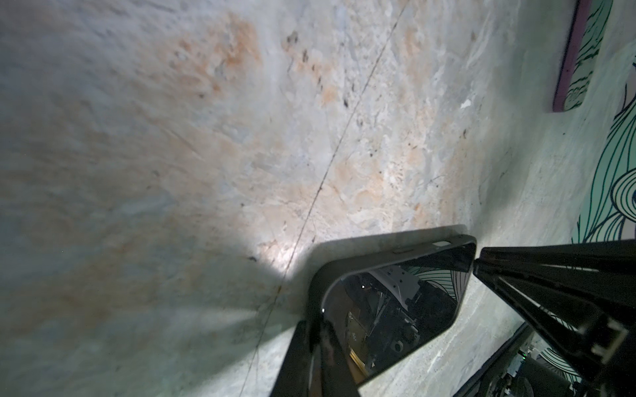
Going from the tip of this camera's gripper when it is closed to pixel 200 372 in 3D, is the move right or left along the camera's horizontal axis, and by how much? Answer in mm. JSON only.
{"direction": "left", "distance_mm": 41}

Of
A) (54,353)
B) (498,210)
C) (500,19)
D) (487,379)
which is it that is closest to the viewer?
(54,353)

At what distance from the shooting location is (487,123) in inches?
6.14

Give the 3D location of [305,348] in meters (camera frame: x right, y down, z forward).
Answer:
(-0.003, 0.047, 0.077)

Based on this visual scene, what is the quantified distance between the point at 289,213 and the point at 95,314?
0.062m

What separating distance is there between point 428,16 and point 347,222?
0.096m

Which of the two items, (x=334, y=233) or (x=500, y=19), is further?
(x=500, y=19)

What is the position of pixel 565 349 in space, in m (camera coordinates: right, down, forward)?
(0.153, 0.082, 0.134)

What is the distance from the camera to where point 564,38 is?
19.4 cm

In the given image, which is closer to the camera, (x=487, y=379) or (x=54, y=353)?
(x=54, y=353)

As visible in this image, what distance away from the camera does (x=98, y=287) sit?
0.197 ft

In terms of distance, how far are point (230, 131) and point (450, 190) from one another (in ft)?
0.471

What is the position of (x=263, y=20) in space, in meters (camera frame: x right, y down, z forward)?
(-0.015, -0.052, 0.067)

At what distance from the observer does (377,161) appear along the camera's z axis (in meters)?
0.106

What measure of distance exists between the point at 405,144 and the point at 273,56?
0.076 metres

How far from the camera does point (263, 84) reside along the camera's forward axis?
0.233ft

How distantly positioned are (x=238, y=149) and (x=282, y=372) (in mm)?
65

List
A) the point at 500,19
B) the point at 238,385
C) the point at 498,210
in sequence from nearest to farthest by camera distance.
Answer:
the point at 238,385, the point at 500,19, the point at 498,210

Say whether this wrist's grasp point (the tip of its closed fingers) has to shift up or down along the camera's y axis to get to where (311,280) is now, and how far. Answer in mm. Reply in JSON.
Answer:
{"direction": "up", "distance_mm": 19}

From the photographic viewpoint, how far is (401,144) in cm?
11.3

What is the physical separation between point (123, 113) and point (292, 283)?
0.251 ft

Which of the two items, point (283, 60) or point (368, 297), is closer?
point (283, 60)

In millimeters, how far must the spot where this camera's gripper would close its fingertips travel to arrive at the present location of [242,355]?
29

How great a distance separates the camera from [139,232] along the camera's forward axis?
0.062m

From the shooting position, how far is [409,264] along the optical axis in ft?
0.406

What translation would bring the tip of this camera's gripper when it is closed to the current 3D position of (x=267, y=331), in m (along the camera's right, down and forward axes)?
(-0.018, -0.001, 0.000)

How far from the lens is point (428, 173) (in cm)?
13.1
